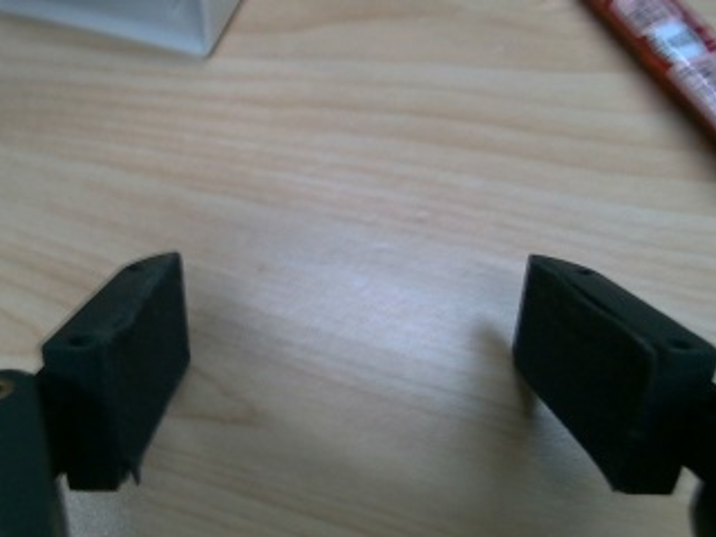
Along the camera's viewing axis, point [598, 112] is 143 millimetres out.
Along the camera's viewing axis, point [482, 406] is 102 millimetres out.
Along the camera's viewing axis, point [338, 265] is 114 millimetres out.
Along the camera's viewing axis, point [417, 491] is 94 millimetres out.
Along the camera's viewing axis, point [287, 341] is 105 millimetres out.
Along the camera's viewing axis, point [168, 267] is 79 millimetres out.
